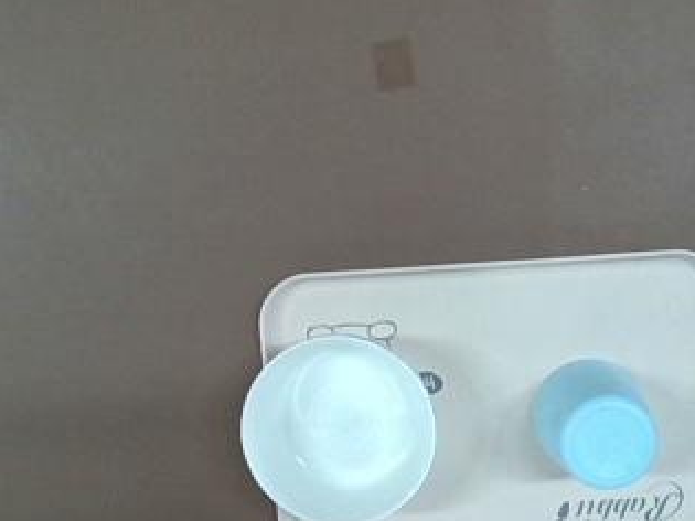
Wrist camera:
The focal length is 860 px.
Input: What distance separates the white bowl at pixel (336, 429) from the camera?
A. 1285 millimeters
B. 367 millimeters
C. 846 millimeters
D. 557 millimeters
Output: D. 557 millimeters
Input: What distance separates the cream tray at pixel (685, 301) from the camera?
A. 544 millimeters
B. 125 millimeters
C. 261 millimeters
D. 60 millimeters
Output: A. 544 millimeters
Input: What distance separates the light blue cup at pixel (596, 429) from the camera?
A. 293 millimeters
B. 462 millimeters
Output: B. 462 millimeters
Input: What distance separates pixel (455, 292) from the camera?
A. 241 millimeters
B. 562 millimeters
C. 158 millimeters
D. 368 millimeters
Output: B. 562 millimeters
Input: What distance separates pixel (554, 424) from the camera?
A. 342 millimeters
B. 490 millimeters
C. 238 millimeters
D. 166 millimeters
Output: B. 490 millimeters
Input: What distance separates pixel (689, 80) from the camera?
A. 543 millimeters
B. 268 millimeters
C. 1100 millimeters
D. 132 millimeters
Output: A. 543 millimeters
